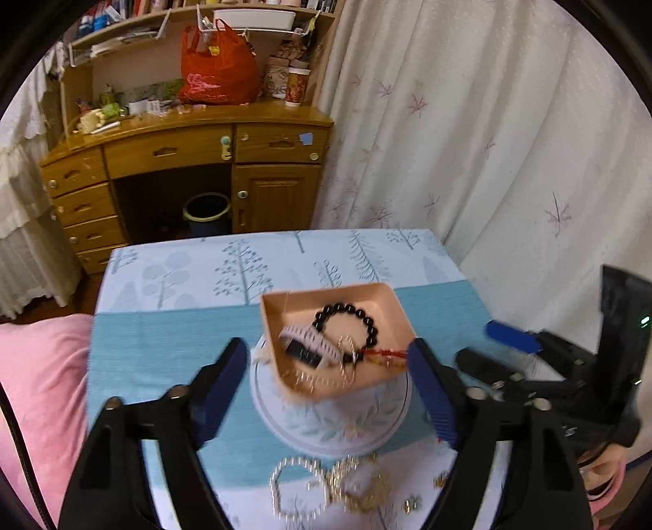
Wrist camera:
Question: Of the spot at pixel [337, 109] and the spot at pixel [441, 194], which one is farther from the camera?
Answer: The spot at pixel [337, 109]

Question: Of the spot at pixel [287, 369] and the spot at pixel [276, 213], which one is farther from the camera?
Answer: The spot at pixel [276, 213]

Question: Of the spot at pixel [409, 192] and the spot at pixel [371, 252], which one is farther from the camera?
Answer: The spot at pixel [409, 192]

Question: How far into the scene is the spot at pixel [444, 169], counting from the camera?
Answer: 49.8 cm

Question: Measure the straight-line distance from the spot at pixel [287, 369] to the spot at pixel [337, 109].
Answer: 87.3 cm

Question: Could you tell me how far apart the spot at pixel [441, 194] and the spot at pixel [276, 213] really are?
Answer: 69.8 cm

